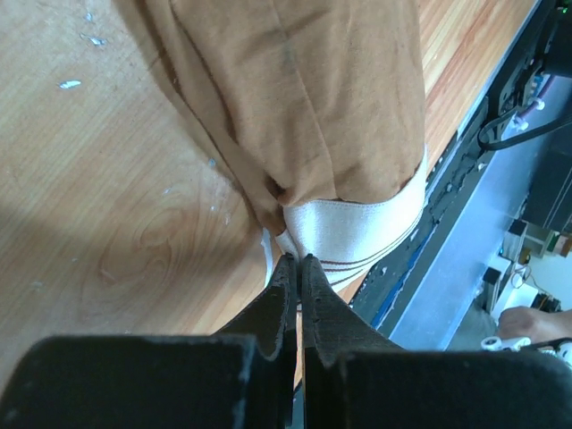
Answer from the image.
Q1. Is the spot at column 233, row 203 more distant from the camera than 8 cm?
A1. yep

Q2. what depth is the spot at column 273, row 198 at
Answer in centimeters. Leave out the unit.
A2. 13.2

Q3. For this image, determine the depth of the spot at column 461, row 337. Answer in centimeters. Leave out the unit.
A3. 80.0

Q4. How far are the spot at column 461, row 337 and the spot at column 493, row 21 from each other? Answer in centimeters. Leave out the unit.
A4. 71.5

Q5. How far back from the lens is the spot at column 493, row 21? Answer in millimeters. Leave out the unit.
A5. 249

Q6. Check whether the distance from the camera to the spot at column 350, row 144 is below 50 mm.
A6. nope

